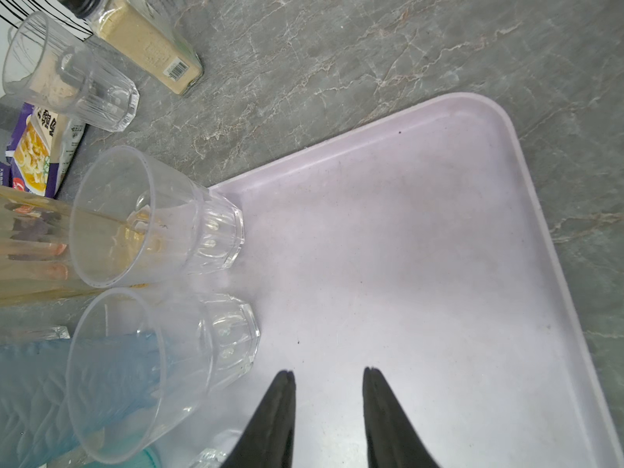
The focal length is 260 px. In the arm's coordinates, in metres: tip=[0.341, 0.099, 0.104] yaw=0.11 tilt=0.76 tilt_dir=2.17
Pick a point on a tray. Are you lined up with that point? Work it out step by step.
Tray: at (396, 268)
Going straight down, the gripper lands at: (379, 335)
Offset right in the image ≈ 0.014 m
Offset up in the image ≈ 0.042 m
Image right, in the arm's axes = (cos(yaw), sin(yaw)) = (cos(0.11), sin(0.11)) = (0.994, 0.110)
Image up, in the arm's axes = (-sin(yaw), cos(yaw)) = (-0.110, 0.994)
Move = offset right × image right + offset up × image up = 0.014 × (0.994, 0.110) + 0.042 × (-0.110, 0.994) = (0.009, 0.043) m
Target = tip + move = (0.341, 0.099) + (0.009, 0.043) = (0.350, 0.142) m
Distance to move = √(0.009² + 0.043²) = 0.044 m
Lined up (within 0.02 m)? 0.044 ≥ 0.02, so no
